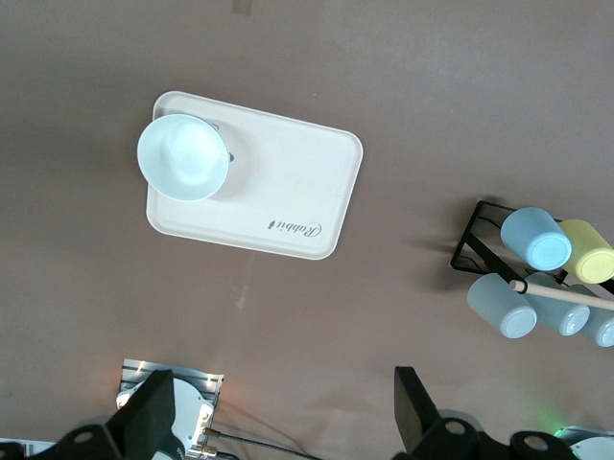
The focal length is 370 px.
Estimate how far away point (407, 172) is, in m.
0.594
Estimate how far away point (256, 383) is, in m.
0.758
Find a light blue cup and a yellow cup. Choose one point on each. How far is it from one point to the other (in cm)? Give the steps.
Light blue cup: pixel (531, 234), depth ≈ 49.4 cm
Yellow cup: pixel (591, 261), depth ≈ 50.4 cm
Offset in the image plane ≈ 9.6 cm
Depth offset = 50.4 − 49.4 = 1.0 cm
Distance = √(offset in the image plane² + depth offset²) = √(9.6² + 1.0²) = 9.7 cm
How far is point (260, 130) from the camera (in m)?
0.545
